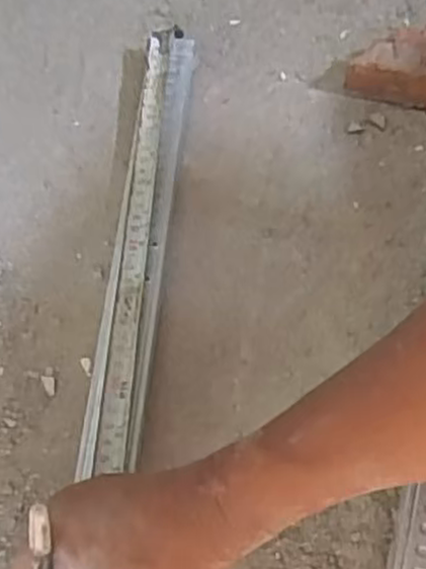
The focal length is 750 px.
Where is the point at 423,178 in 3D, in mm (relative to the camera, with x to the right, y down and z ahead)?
(158, -79, 562)

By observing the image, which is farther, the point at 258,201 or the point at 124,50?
the point at 124,50

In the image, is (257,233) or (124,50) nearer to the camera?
(257,233)

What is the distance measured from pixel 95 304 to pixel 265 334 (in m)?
0.120

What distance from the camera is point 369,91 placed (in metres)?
0.589

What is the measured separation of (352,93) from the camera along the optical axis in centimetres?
59.9

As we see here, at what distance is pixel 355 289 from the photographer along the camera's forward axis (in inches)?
20.47

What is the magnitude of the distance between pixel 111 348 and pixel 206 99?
0.793ft

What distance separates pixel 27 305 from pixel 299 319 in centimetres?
18.7

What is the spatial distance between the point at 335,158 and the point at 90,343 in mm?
232

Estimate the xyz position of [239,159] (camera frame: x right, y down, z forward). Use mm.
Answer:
(20, -96, 573)

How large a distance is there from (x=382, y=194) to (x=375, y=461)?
11.44 inches

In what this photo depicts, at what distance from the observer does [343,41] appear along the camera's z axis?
0.628 metres

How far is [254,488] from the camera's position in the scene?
0.324m

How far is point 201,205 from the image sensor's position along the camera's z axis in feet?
1.815

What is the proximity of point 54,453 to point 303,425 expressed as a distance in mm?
206

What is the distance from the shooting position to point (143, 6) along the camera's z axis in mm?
667

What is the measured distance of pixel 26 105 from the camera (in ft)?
2.018

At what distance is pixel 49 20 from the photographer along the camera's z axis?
658 mm

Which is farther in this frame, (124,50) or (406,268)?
(124,50)

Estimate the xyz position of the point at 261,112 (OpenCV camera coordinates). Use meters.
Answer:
(0.039, -0.137, 0.597)
